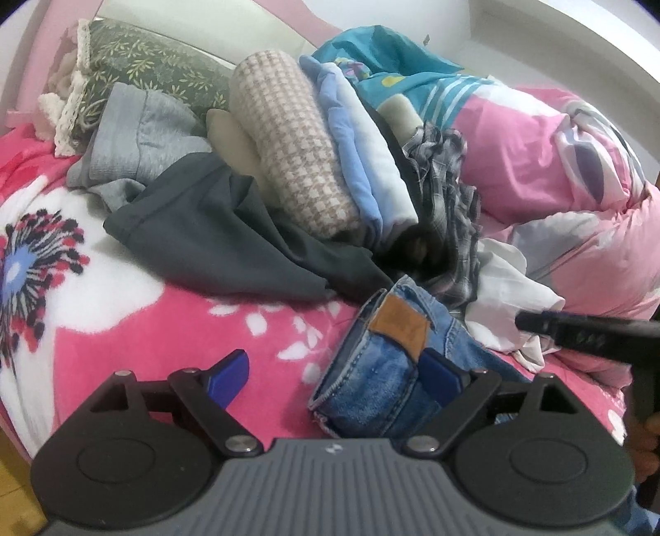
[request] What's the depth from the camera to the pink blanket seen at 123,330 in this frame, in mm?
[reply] 130 millimeters.
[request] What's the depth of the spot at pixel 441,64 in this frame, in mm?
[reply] 542 millimeters.
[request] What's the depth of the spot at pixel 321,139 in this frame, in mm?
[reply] 276 millimeters.
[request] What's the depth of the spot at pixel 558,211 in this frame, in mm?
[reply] 439 millimeters.
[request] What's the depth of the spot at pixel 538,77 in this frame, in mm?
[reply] 1704 millimeters.
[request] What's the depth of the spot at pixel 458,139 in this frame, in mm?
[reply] 378 millimeters.
